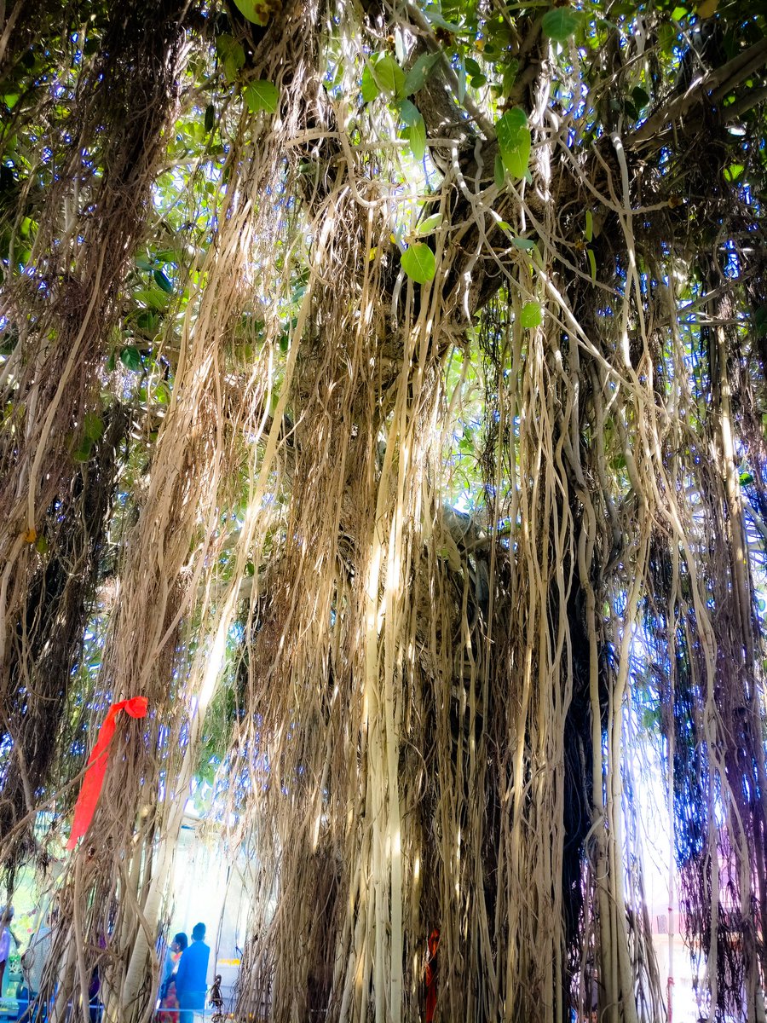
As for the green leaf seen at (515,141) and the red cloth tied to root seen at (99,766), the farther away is the green leaf.
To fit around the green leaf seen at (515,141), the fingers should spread 7.9 centimeters.
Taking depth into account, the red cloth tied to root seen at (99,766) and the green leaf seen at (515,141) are 172.6 centimeters apart.
